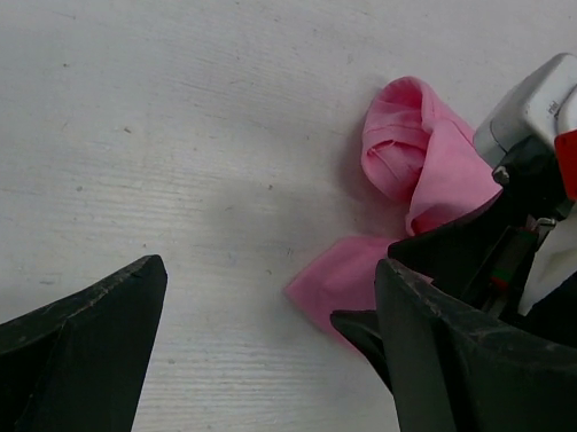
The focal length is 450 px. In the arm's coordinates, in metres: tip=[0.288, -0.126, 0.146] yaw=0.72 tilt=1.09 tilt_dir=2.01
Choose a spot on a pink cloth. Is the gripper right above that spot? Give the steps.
Pink cloth: at (421, 158)
Going straight down, the gripper lands at: (173, 272)
Gap right in the image ≈ 0.146 m
Gap up in the image ≈ 0.074 m
Image right, in the arm's axes = (cos(yaw), sin(yaw)) = (cos(0.72), sin(0.72)) = (0.752, 0.659)
Image up, in the arm's axes = (-sin(yaw), cos(yaw)) = (-0.659, 0.752)
Move = gap right × image right + gap up × image up = 0.146 × (0.752, 0.659) + 0.074 × (-0.659, 0.752) = (0.061, 0.152) m
Target = tip + move = (0.288, -0.126) + (0.061, 0.152) = (0.349, 0.026) m
Distance to move = √(0.061² + 0.152²) = 0.164 m
Lined up (within 0.02 m)? 0.164 ≥ 0.02, so no
